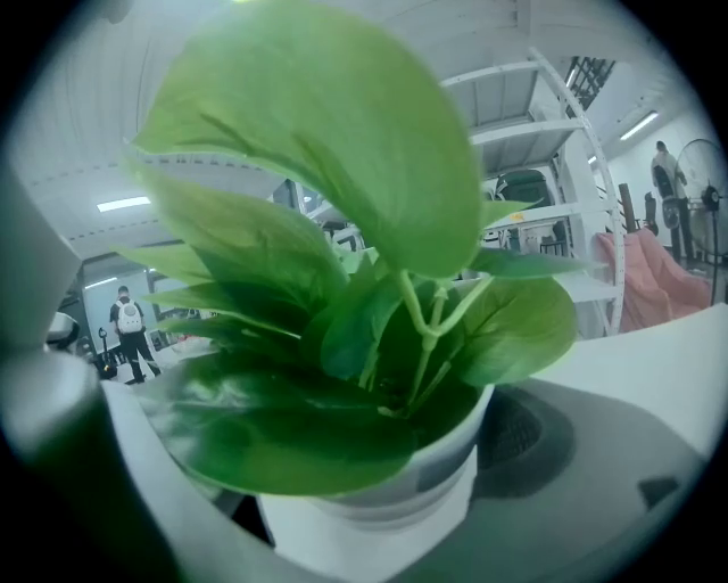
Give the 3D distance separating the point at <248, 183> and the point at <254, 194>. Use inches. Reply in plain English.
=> The actual distance between the point at <248, 183> and the point at <254, 194> is close to 14.3 in.
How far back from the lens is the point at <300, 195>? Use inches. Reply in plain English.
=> The point at <300, 195> is at a depth of 50.9 in.
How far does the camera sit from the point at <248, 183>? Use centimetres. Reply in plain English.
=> The distance from the camera to the point at <248, 183> is 226.7 cm.
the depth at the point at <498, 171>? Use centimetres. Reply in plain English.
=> The distance between the lens and the point at <498, 171> is 90.0 cm.
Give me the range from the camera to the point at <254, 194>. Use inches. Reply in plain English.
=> The depth of the point at <254, 194> is 102.9 in.
